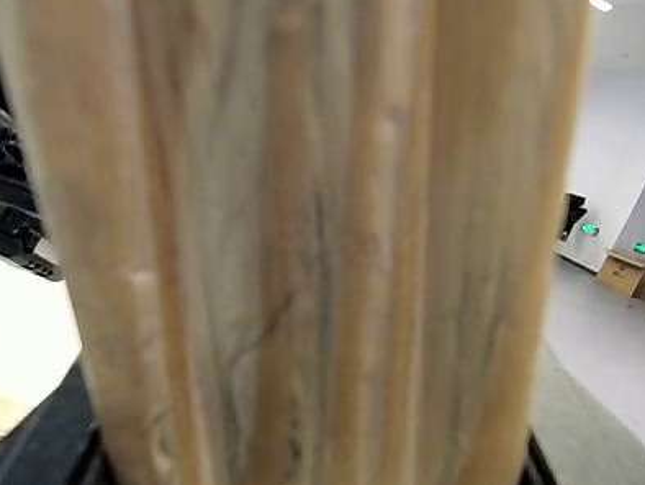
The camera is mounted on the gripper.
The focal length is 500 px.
the point at column 341, row 23 camera depth ... 4.5cm.
the point at column 287, row 45 observed depth ... 4.6cm.
the point at column 555, row 22 depth from viewpoint ... 4.7cm.
range the point at column 287, row 45 to the point at column 49, row 403 ... 5.1cm.
